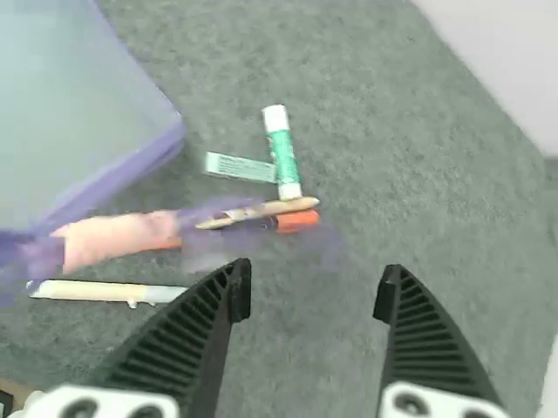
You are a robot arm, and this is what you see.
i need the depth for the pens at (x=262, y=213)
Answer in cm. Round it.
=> That's 33 cm.
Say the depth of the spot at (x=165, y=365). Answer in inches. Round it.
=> It's about 3 in away.
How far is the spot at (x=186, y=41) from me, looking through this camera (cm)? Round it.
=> About 33 cm.
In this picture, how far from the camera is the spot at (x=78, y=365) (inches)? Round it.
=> Approximately 10 in.
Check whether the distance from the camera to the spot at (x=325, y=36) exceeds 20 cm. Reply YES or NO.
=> YES
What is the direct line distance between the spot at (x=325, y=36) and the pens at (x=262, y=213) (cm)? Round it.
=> My estimate is 19 cm.
